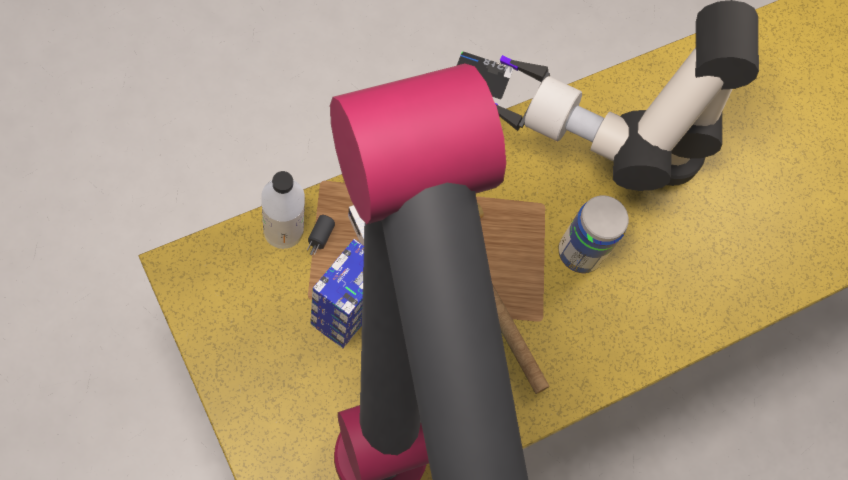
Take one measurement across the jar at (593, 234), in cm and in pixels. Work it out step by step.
True span: about 7.3 cm
Endpoints: (573, 219), (612, 248)
Span in the image = sqrt((612 - 573)^2 + (248 - 219)^2) = 49 px
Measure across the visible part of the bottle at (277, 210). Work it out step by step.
True span: about 6.0 cm
Endpoints: (262, 210), (303, 210)
Span in the image = 303 - 262 = 41 px
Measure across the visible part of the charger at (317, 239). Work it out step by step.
True span: about 6.6 cm
Endpoints: (310, 255), (328, 217)
Span in the image = sqrt((328 - 310)^2 + (255 - 217)^2) = 42 px
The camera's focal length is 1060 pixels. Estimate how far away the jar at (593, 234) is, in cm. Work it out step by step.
Distance from the camera = focal length * true span / span in the image = 1060 * 7.3 / 49 = 157.9 cm
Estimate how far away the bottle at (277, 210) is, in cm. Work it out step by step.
Distance from the camera = focal length * true span / span in the image = 1060 * 6.0 / 41 = 155.1 cm
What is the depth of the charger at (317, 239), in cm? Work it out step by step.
Distance from the camera = focal length * true span / span in the image = 1060 * 6.6 / 42 = 166.6 cm
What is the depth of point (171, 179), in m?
2.379
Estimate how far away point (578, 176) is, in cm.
177.9
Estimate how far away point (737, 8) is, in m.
1.467
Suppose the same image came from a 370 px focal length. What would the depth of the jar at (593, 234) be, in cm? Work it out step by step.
Distance from the camera = focal length * true span / span in the image = 370 * 7.3 / 49 = 55.1 cm
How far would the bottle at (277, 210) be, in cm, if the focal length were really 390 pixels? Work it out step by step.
Distance from the camera = focal length * true span / span in the image = 390 * 6.0 / 41 = 57.1 cm
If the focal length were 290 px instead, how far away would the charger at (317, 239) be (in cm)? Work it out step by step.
Distance from the camera = focal length * true span / span in the image = 290 * 6.6 / 42 = 45.6 cm
